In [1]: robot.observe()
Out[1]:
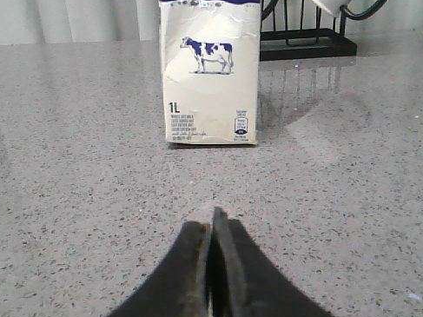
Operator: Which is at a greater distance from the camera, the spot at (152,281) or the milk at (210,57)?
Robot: milk at (210,57)
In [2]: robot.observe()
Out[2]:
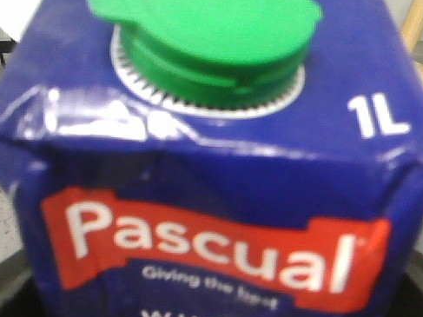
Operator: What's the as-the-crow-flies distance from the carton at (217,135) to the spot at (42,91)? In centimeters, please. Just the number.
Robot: 2.4
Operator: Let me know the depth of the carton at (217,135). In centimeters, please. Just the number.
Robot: 5.3
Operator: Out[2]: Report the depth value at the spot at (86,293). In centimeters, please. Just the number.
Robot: 7.0
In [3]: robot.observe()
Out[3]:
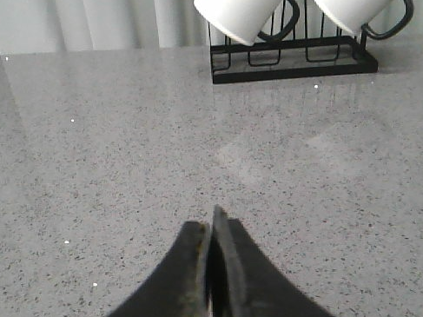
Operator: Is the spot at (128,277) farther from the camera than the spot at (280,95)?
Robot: Nope
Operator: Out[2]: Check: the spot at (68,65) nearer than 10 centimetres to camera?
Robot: Yep
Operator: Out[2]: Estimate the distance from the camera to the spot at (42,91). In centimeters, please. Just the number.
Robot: 5.6
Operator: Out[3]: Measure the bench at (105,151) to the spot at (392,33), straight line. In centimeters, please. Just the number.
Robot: 37.4
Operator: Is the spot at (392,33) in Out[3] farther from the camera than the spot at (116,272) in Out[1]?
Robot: Yep
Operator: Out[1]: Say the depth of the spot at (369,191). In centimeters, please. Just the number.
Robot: 27.9
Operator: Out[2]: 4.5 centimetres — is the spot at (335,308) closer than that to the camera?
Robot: Nope
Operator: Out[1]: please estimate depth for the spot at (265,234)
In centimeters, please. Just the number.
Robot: 24.4
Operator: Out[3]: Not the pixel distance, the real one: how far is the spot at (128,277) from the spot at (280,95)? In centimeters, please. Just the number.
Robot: 32.9
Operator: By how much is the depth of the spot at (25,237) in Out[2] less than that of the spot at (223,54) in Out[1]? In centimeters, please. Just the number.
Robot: 24.5
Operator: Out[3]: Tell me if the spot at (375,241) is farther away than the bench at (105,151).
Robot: Nope
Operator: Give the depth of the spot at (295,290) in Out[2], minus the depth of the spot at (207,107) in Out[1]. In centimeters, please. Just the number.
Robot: -26.3
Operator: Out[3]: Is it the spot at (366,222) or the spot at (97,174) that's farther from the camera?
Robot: spot at (97,174)
